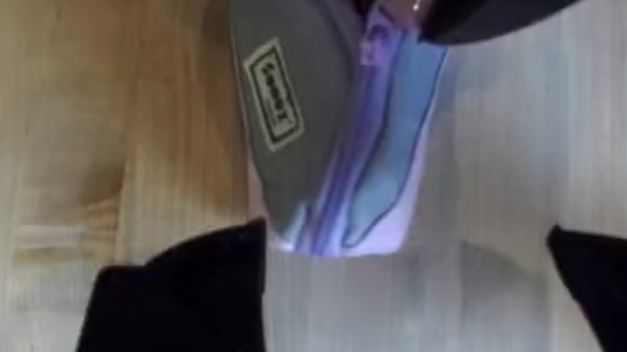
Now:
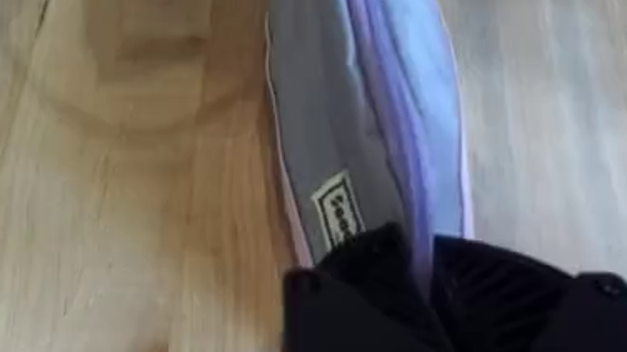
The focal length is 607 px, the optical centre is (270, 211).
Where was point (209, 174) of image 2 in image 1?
[163, 2]
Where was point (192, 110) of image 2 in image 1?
out of view
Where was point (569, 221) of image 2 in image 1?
[513, 60]
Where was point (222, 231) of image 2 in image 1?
[175, 60]
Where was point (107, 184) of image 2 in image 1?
[61, 9]
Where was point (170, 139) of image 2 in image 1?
out of view
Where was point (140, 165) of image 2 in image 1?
out of view
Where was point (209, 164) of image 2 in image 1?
out of view
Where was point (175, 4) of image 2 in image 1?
out of view
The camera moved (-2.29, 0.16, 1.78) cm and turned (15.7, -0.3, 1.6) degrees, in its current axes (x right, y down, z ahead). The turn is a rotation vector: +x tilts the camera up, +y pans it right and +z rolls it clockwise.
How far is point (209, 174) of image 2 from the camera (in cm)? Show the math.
Match in image 1: (163, 2)
Lens distortion: small
Corrected for the turn = (163, 2) rotated by (-15.7, 0.3, -1.6) degrees = (169, 179)
Shift in x = 169 − 209 = -40 px
Pixels from centre = 169 − 270 = -101 px
Depth = (focal length × move right − pixels from centre × move ahead) / shift = (607 × (-2.29) − (-101) × 1.78) / (-40) = (-1390.03 − (-179.78)) / (-40) = -1210.25 / (-40) = 30.3 cm
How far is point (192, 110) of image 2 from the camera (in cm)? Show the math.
Match in image 1: out of view, so can't triangulate
Depth ≈ 31.2 cm
